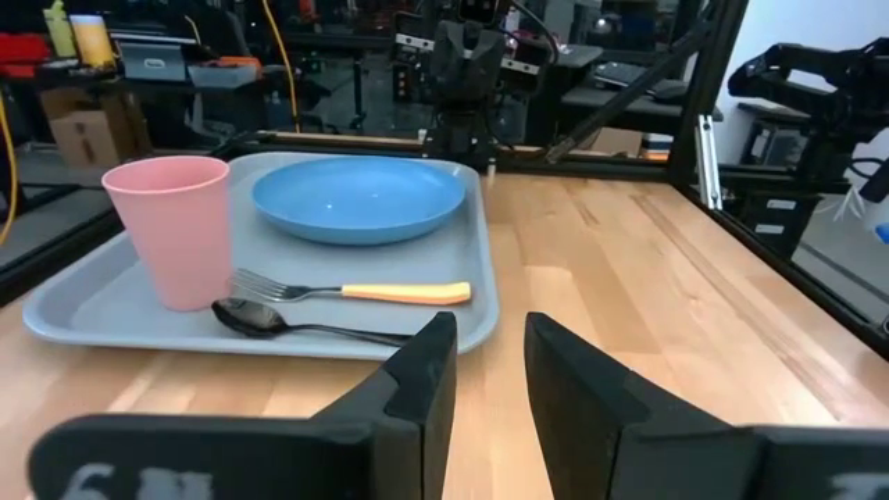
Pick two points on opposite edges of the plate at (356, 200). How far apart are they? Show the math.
Real size ≈ 22.8 cm
Edge pixels: (253, 201), (461, 201)
Apparent size = 461 - 253 = 208 px
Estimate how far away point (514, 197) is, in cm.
61.1
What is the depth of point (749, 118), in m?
1.820
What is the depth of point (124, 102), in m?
3.071
